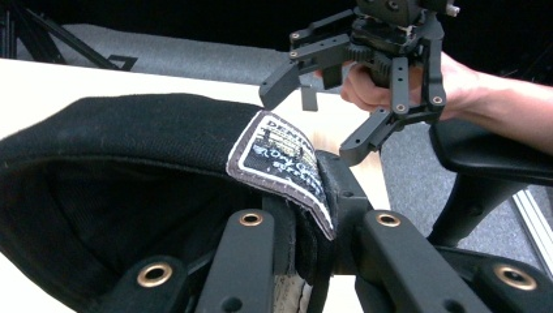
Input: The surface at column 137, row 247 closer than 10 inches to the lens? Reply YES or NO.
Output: YES
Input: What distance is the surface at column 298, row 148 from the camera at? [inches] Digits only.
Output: 3.4
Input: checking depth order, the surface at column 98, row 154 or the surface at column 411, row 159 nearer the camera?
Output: surface at column 98, row 154
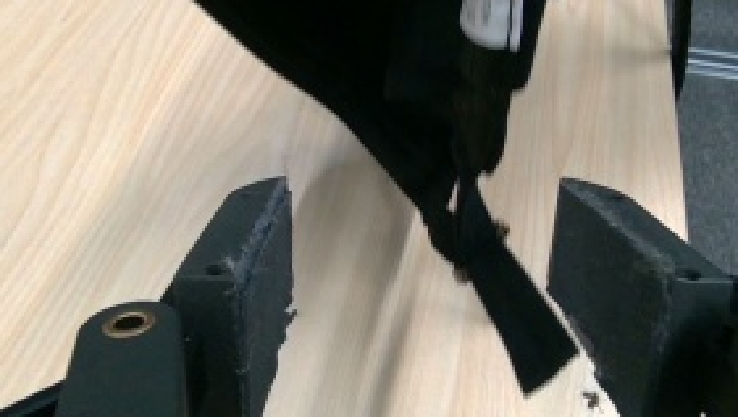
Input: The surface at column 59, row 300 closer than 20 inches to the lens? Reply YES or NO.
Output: YES
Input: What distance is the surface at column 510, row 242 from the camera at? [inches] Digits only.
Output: 11.6
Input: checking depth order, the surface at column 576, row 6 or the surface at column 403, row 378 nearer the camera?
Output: surface at column 403, row 378
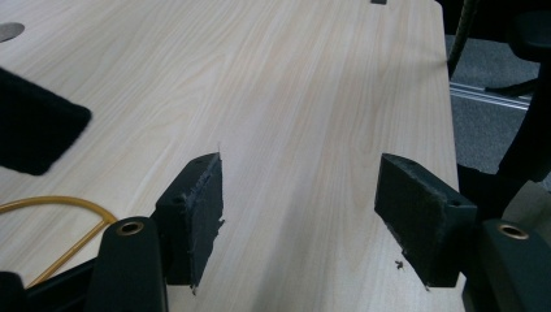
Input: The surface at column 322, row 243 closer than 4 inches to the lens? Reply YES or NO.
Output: NO
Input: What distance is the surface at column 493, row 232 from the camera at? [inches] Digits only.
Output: 2.5
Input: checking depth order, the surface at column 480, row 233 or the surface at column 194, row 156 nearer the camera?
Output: surface at column 480, row 233
